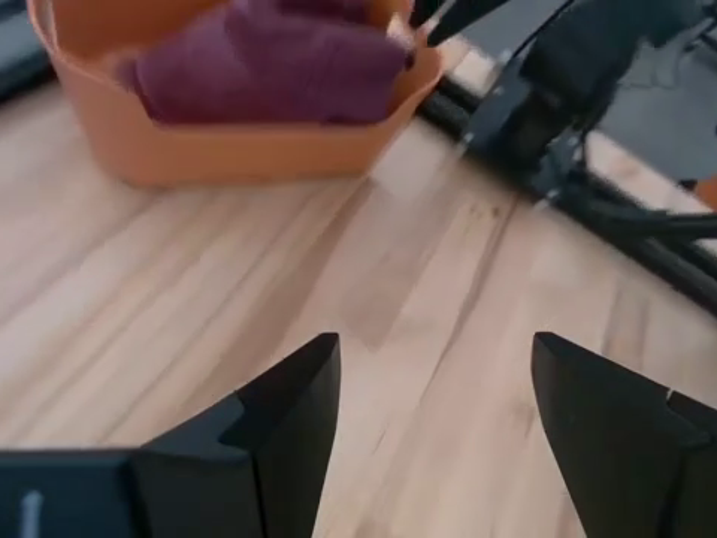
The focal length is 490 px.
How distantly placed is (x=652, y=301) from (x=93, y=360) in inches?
20.58

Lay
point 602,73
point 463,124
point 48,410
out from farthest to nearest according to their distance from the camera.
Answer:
point 463,124 > point 602,73 > point 48,410

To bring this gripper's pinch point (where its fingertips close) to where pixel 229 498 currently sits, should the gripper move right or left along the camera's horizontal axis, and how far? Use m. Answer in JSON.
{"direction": "left", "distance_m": 0.032}

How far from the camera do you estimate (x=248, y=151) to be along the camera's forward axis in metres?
0.367

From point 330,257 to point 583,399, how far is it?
33.6 centimetres

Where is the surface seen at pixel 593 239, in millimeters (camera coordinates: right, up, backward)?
(264, 33, -523)

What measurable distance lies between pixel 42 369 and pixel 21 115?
20.9 centimetres

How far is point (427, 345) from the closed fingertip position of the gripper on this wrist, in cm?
29.0

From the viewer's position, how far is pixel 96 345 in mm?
322

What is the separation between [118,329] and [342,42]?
251mm

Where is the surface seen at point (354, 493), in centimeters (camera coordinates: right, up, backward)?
(-0.2, -15.0, -32.0)

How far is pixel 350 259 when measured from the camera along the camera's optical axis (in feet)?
1.356

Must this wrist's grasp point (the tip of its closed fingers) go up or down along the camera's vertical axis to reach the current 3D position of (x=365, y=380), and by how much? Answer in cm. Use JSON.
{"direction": "down", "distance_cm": 6.3}

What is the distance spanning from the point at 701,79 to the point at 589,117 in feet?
10.485

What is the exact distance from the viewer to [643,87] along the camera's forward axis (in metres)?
2.529

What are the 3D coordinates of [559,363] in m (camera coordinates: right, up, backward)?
(0.037, -0.018, -0.086)

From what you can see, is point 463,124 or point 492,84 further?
point 492,84

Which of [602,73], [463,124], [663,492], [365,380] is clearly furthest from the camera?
[463,124]

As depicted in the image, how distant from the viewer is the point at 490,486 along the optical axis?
0.349 m

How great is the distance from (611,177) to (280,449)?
627 millimetres

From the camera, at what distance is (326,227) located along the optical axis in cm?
42.2

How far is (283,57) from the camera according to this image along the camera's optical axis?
359 millimetres

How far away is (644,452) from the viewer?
0.063 meters

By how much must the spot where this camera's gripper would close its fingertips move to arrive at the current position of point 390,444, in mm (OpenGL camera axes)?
(5, -105, -236)

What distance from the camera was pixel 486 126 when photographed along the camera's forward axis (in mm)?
520

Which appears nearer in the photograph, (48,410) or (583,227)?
(48,410)
